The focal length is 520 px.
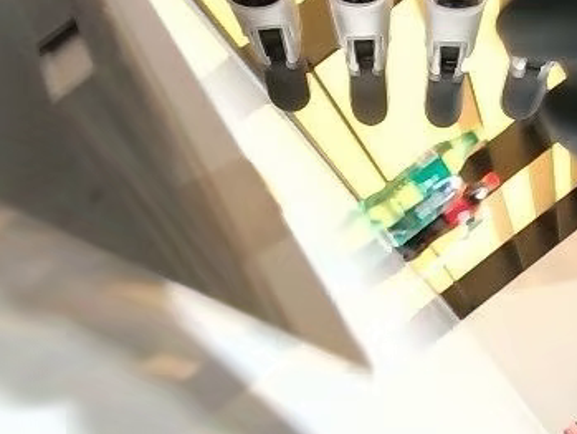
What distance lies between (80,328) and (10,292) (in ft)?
0.056

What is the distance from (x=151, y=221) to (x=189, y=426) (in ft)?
0.301

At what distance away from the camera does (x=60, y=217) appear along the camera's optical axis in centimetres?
18.2

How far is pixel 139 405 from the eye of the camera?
0.440 ft

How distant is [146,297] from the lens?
16.9 cm

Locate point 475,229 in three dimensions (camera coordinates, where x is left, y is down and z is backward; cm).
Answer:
(-30.1, 2.0, -80.2)

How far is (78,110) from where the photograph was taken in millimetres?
232

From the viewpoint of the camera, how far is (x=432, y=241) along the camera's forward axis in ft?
2.543

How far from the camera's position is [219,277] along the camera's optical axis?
0.676 ft

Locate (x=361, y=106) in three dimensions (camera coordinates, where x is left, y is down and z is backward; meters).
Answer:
(-0.024, -0.037, -0.174)

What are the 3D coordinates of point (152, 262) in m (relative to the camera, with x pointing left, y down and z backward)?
(0.046, 0.016, -0.194)

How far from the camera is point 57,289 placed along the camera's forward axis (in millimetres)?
147

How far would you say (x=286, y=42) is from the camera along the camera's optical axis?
0.459 ft

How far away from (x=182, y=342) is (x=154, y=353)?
1.3 centimetres

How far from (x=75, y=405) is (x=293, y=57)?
10.0 centimetres

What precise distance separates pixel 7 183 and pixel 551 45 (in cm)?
17.6

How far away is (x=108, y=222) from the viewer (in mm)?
203
